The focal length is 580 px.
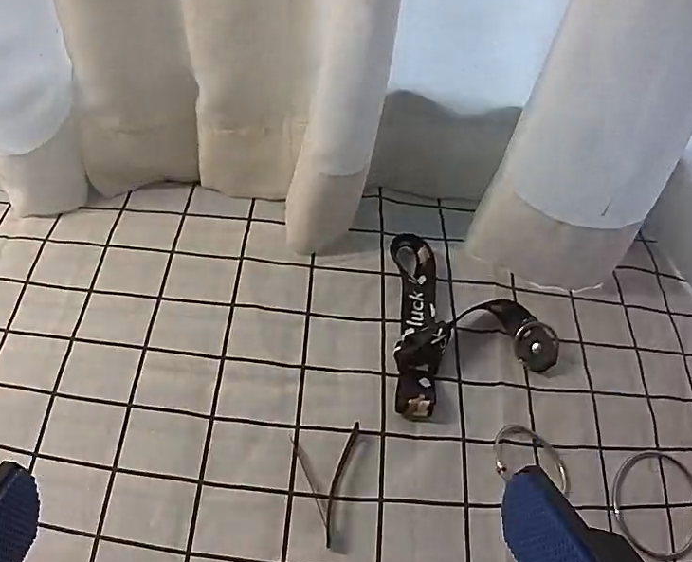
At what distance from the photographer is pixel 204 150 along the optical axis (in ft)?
1.260

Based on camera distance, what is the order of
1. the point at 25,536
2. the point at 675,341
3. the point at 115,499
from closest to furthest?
the point at 25,536
the point at 115,499
the point at 675,341

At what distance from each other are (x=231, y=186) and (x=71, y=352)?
0.166 metres

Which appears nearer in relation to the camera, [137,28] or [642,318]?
[137,28]

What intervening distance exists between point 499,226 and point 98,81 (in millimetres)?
272

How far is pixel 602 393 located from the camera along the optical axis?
349 mm

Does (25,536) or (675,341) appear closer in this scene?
(25,536)

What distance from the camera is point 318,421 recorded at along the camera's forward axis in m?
0.312

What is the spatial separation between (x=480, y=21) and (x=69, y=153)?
11.28 inches

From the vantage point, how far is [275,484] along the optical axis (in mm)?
285

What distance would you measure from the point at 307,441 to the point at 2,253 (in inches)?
9.73

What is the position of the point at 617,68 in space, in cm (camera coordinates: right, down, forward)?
(14.3, -10.9, 26.5)

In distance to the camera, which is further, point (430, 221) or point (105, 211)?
point (430, 221)

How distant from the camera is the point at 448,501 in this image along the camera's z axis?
29.0 cm

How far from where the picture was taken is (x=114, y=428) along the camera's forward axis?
0.952ft

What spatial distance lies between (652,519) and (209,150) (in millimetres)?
372

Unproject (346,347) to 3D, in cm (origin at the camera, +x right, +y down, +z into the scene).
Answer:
(0.1, 3.9, 34.7)

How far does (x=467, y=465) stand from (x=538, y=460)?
0.046 meters

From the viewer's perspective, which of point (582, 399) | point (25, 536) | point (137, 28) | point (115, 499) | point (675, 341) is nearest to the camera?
point (25, 536)

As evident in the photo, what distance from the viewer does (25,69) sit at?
0.300 m

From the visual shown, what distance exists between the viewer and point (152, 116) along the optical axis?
356 millimetres

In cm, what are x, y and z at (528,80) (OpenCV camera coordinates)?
(12.6, -13.6, 36.7)

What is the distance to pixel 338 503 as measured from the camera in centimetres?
28.2
